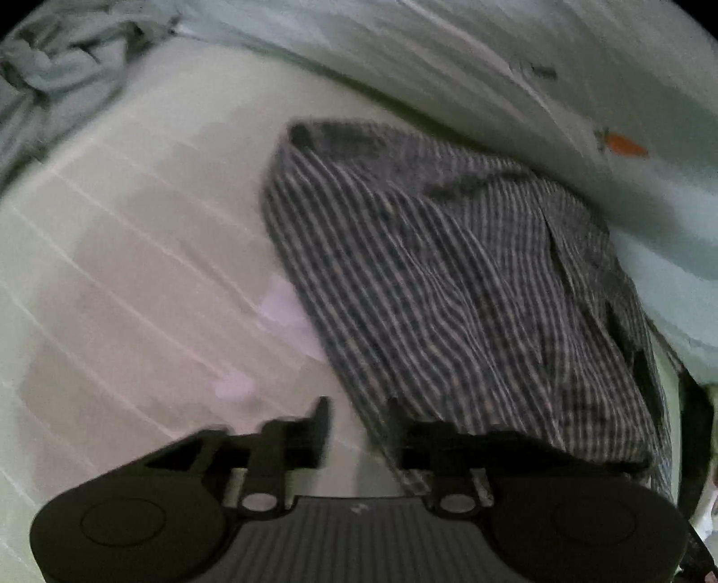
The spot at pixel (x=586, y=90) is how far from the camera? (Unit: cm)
24.5cm
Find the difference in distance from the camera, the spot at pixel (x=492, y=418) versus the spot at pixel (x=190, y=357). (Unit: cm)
4.5cm
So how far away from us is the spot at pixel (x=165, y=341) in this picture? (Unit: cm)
17.4cm
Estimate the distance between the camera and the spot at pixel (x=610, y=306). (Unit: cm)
35.6cm
